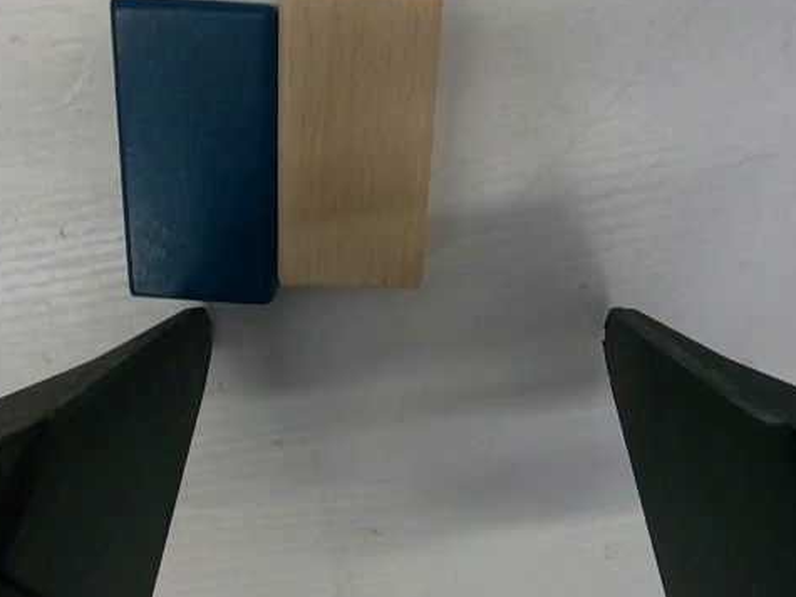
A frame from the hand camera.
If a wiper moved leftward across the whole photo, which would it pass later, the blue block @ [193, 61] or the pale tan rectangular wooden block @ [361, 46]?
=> the blue block
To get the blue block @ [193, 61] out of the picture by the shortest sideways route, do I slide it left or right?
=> left
